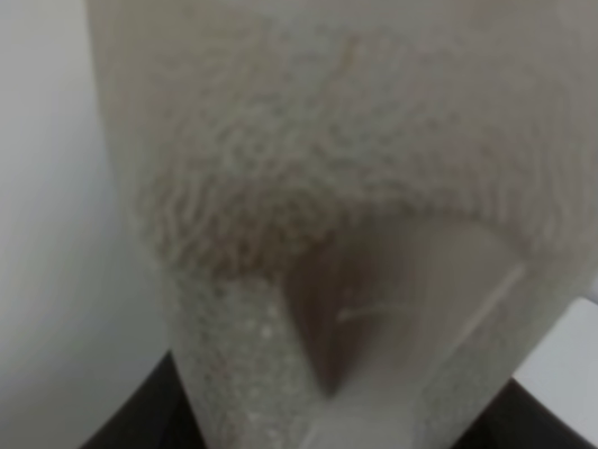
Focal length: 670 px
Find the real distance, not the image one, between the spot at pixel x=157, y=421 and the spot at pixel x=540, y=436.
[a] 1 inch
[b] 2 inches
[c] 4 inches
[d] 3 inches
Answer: [b] 2 inches
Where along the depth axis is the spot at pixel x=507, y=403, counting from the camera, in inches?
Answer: 4 inches
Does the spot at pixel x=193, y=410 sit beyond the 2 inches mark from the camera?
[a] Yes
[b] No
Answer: [a] Yes
